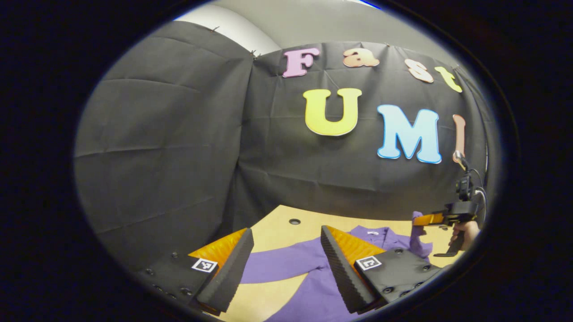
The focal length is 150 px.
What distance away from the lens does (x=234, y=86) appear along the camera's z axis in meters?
1.025

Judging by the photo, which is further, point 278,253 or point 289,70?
point 289,70

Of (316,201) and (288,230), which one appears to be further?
(316,201)

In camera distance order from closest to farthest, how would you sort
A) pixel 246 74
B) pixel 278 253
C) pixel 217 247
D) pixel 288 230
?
pixel 217 247 < pixel 278 253 < pixel 288 230 < pixel 246 74

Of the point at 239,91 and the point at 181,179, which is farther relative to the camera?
the point at 239,91

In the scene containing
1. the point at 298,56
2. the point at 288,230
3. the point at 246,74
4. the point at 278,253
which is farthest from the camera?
the point at 246,74

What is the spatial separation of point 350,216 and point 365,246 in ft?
2.415

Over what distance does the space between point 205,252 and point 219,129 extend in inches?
41.65

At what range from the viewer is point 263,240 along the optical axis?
49.2 centimetres

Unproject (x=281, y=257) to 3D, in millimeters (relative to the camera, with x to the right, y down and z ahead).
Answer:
(-16, 365, 393)

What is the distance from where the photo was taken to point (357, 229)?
0.527m

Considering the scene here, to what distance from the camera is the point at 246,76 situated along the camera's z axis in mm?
1120

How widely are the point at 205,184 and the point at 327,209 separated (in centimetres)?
81.9

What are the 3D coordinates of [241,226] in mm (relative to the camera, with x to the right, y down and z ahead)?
(-405, 654, 1154)

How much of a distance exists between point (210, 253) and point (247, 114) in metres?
1.199

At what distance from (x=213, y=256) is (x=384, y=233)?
70.1 cm

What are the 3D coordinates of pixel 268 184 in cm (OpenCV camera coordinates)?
(-12.1, 16.5, 98.7)

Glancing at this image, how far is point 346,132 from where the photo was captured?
0.747 meters

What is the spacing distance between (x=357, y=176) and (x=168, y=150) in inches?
43.07

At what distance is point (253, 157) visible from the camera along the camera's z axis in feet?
3.491

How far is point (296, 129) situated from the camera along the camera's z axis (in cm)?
90.5

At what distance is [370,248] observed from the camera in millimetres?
81

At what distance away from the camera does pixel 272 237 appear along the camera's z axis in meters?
0.516
